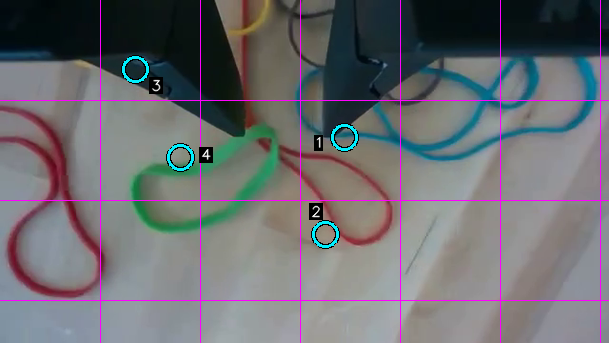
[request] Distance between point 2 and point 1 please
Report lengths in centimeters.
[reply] 4.7 cm
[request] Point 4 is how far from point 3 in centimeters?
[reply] 7.7 cm
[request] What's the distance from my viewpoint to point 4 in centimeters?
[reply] 13.5 cm
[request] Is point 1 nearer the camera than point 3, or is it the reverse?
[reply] point 3
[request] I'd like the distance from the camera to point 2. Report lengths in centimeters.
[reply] 14.8 cm
